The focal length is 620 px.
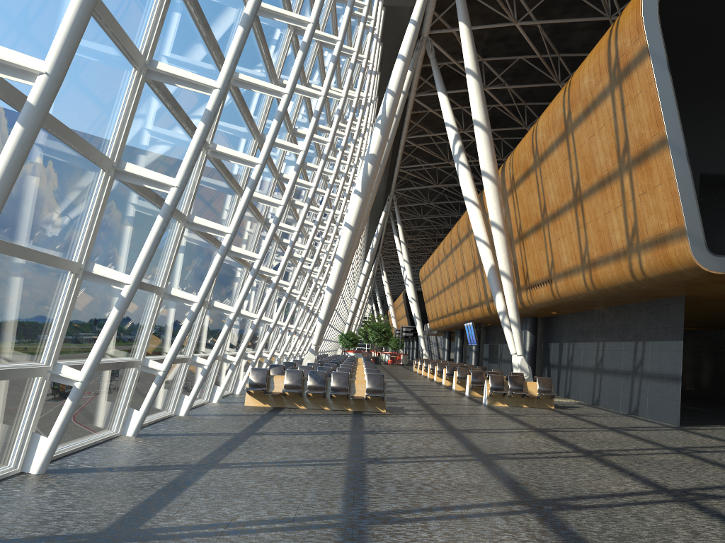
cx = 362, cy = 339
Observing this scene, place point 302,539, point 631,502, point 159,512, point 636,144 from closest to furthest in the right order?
point 302,539 → point 159,512 → point 631,502 → point 636,144

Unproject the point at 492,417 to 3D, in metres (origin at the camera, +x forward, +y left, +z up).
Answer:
(14.38, -2.99, -1.81)

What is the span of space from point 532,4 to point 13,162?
1182 inches

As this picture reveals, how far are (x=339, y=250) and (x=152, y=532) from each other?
1731 cm

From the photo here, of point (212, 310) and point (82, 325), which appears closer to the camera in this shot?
point (82, 325)

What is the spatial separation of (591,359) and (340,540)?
1702 cm

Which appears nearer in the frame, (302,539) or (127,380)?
(302,539)

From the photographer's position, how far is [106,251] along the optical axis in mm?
7135

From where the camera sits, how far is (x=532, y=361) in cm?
2530

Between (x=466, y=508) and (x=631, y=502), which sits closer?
(x=466, y=508)

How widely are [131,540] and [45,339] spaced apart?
2826 millimetres

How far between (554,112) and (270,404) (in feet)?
33.1

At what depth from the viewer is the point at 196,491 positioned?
6093mm

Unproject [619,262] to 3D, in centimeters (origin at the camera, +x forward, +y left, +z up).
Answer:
(1357, -560, 167)

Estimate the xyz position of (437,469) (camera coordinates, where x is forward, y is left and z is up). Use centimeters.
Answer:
(777, -94, -163)

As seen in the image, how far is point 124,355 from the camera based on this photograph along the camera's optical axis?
8668 millimetres

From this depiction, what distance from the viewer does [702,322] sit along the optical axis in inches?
926

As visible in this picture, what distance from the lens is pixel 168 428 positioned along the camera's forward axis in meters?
10.2

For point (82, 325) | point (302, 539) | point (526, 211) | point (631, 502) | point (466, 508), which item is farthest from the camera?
point (526, 211)

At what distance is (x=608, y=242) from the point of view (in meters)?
13.9

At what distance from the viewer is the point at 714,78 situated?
589 inches

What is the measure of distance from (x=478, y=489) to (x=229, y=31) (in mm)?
7077

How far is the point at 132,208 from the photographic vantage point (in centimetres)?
748
